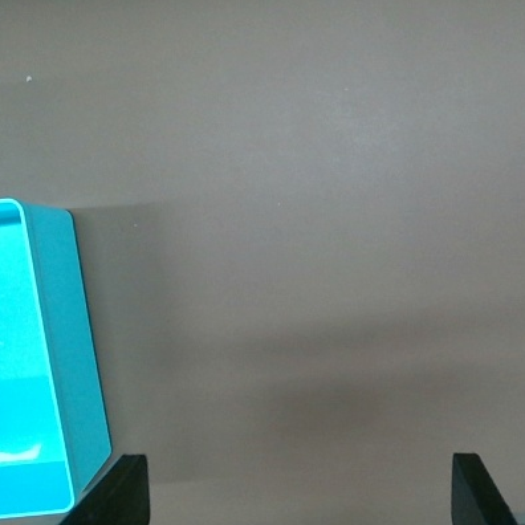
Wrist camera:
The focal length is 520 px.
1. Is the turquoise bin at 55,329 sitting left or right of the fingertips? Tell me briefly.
Pretty sure it's left.
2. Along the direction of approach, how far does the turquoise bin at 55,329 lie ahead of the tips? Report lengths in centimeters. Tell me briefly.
Around 35.2 cm to go.
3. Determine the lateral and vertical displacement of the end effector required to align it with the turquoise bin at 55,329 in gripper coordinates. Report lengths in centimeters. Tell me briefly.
Shift 27.4 cm to the left and 3.1 cm down.
